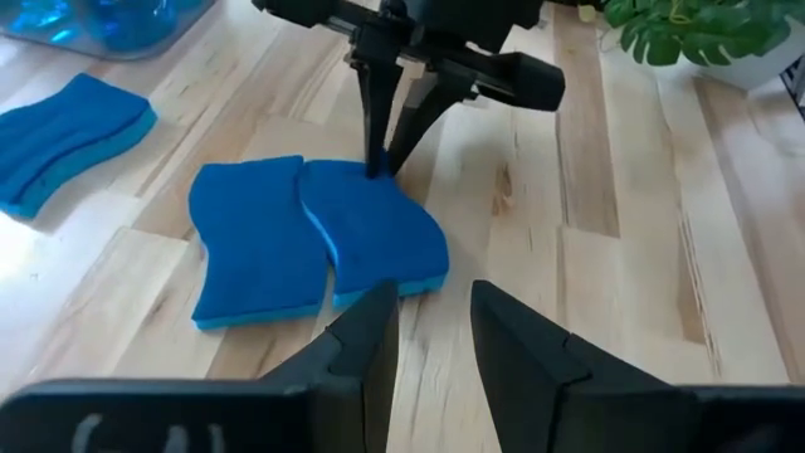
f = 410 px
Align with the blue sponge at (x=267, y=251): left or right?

Left.

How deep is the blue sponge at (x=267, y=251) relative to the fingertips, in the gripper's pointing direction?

113 millimetres.

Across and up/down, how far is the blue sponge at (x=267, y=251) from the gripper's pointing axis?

Left by 88 millimetres, then down by 33 millimetres.

